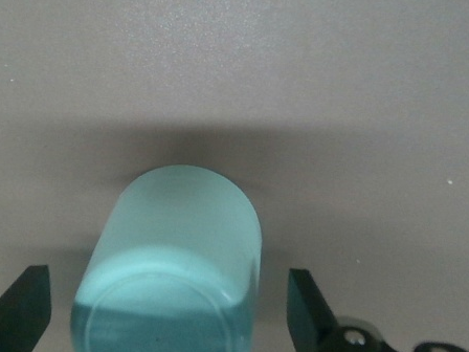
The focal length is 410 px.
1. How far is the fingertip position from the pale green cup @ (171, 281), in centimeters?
5.2 cm
